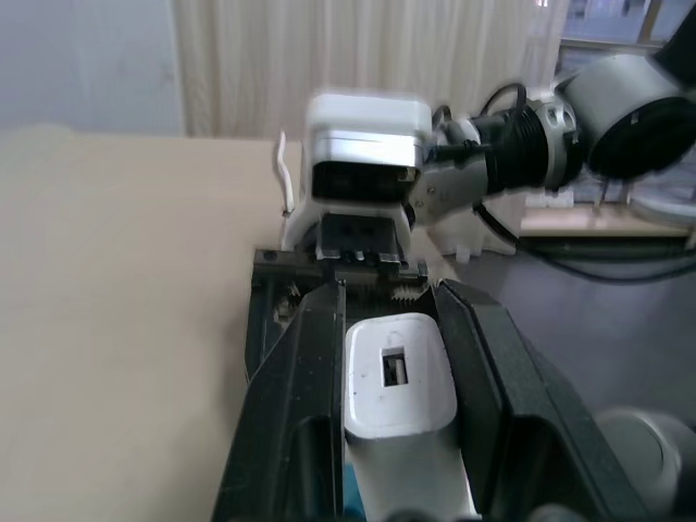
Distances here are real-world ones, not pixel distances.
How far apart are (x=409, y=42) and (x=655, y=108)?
1.218 m

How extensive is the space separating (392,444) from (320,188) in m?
0.110

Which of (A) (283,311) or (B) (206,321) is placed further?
(B) (206,321)

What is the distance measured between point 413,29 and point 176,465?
1.386 m

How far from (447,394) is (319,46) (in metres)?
1.425

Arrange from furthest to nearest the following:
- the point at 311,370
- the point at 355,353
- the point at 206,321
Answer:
the point at 206,321 > the point at 355,353 > the point at 311,370

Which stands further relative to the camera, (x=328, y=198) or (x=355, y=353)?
(x=328, y=198)

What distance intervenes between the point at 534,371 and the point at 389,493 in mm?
37

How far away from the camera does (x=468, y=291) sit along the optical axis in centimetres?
8.8

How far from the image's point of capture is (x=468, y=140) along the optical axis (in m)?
0.259

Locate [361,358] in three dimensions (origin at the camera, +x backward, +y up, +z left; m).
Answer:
(-0.087, -0.019, -0.003)

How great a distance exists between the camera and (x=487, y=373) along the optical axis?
64 mm

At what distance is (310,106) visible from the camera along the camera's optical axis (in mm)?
147

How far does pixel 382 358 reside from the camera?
0.086 meters

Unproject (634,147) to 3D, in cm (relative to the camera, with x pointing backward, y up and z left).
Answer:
(-24.4, 6.7, -16.5)

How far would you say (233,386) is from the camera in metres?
0.196

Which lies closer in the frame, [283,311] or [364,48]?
[283,311]

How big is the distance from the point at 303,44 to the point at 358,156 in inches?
52.93

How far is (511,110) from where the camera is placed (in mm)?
271

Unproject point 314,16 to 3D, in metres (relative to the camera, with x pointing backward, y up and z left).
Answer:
(-1.269, 0.735, 0.098)

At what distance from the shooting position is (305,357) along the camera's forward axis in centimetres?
7.0

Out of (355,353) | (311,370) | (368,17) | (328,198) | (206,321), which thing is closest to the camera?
(311,370)

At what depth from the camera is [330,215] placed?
0.185m
